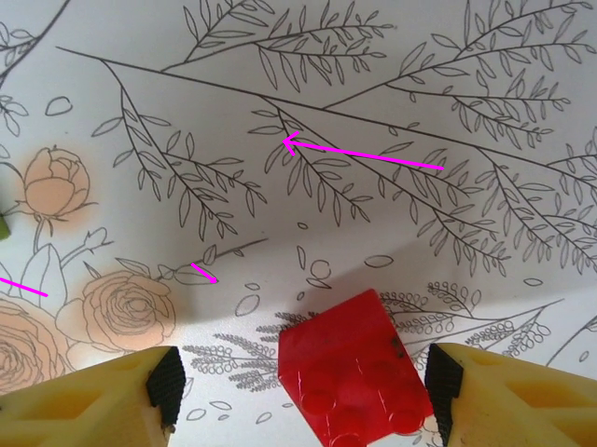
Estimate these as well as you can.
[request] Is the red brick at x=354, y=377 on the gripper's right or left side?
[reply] My answer: right.
